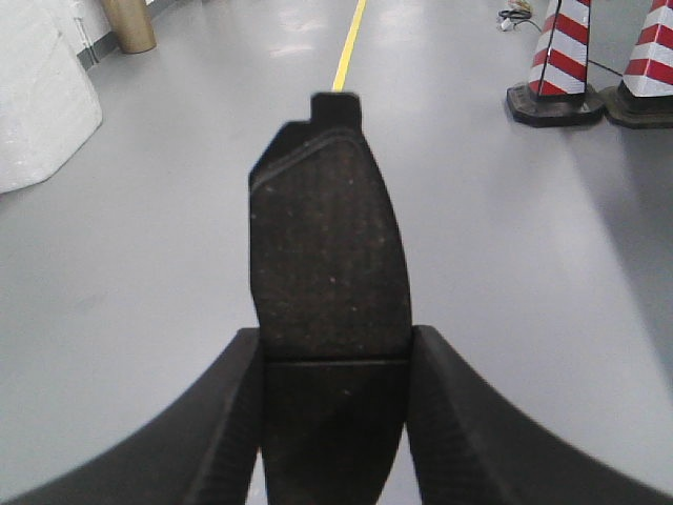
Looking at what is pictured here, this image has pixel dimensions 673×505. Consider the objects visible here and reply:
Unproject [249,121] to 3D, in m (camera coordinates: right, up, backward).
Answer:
(-0.418, 0.559, -2.537)

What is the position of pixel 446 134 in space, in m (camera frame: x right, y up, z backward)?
(0.478, 0.440, -2.245)

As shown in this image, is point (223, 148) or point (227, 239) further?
point (223, 148)

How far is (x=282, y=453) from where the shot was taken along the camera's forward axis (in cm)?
13.4

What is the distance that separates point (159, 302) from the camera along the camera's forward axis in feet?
5.240

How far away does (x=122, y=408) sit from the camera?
1.308 metres

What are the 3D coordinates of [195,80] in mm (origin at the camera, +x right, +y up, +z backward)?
(-822, 912, -3057)

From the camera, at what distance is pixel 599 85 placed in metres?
2.471

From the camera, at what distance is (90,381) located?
1.387 metres

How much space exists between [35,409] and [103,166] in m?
1.277

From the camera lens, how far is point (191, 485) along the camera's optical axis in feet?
0.234

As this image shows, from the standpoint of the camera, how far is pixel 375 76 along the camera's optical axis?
9.252 ft

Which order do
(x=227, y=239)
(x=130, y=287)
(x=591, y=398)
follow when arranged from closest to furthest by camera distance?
(x=591, y=398) < (x=130, y=287) < (x=227, y=239)

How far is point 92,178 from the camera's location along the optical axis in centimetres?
226.9

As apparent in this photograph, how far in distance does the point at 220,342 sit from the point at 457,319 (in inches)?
25.91

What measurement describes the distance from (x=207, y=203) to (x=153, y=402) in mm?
880

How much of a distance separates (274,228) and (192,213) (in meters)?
1.912

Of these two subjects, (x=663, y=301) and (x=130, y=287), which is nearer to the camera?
(x=663, y=301)

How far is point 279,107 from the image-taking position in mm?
2618

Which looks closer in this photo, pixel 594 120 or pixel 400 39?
pixel 594 120

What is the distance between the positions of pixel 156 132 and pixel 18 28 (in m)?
0.685

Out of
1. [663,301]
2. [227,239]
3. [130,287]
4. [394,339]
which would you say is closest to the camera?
[394,339]

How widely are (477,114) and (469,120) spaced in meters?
0.077
